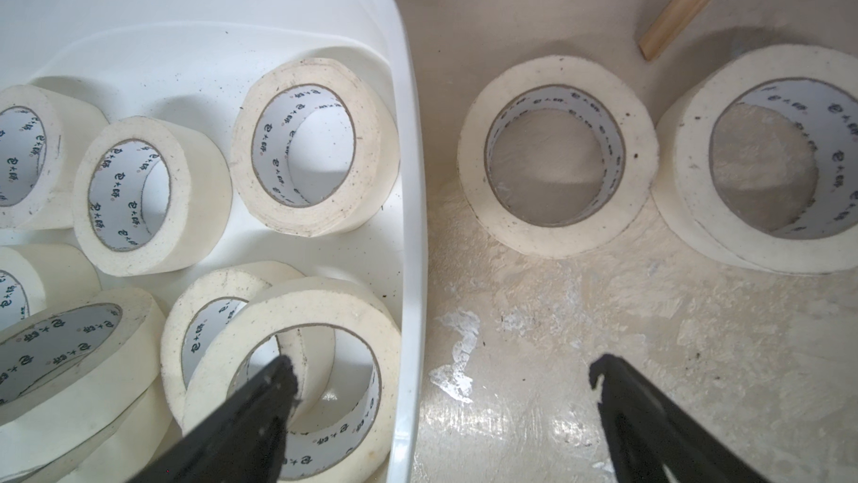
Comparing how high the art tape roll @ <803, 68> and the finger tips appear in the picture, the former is higher.
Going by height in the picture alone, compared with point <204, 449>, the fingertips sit higher.
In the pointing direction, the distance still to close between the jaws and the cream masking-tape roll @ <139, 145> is 18.3 cm.
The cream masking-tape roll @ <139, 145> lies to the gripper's left.
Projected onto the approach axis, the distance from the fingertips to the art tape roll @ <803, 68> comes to 12.1 cm.
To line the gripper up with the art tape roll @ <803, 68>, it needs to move 19.1 cm right.
